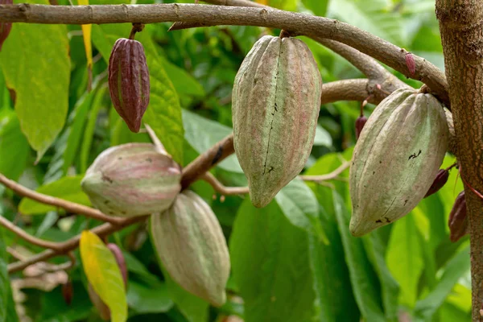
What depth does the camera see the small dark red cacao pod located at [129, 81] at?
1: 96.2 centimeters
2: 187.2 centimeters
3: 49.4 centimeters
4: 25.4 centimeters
1
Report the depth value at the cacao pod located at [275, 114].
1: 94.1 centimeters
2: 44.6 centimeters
1
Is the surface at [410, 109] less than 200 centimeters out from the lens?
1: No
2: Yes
2
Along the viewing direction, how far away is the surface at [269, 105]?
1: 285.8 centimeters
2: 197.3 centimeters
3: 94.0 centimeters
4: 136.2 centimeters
3
